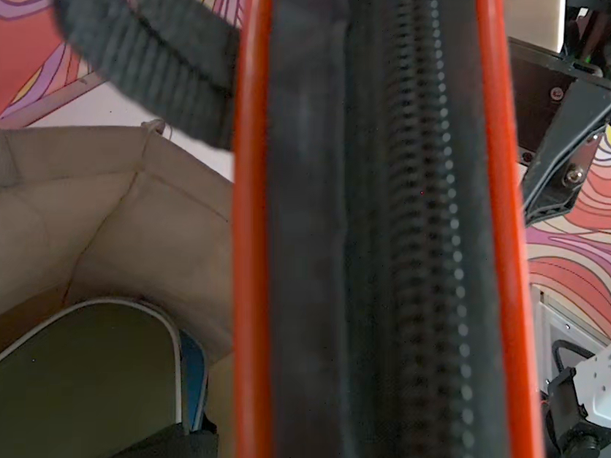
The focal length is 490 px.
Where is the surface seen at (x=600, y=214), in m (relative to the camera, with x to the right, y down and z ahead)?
(0.496, -0.021, 0.748)

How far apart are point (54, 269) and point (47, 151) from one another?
106mm

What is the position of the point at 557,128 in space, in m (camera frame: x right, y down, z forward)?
(0.111, -0.041, 0.196)

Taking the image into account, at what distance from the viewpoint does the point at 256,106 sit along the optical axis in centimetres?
6.6

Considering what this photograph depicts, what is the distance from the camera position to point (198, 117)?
0.242 feet

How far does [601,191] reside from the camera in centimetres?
72.2

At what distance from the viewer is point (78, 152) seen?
0.939ft

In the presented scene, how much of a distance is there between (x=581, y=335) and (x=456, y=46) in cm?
96.9

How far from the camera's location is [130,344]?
1.227 feet

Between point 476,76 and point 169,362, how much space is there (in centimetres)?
34.9

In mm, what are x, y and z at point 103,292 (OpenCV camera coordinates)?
(-142, 40, 403)

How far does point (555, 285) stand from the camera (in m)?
0.867

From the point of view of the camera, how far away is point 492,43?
59 mm

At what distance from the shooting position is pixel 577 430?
21.75 inches

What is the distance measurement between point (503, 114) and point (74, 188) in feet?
0.926

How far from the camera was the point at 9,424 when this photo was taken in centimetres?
32.4

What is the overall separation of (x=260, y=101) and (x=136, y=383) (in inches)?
12.85
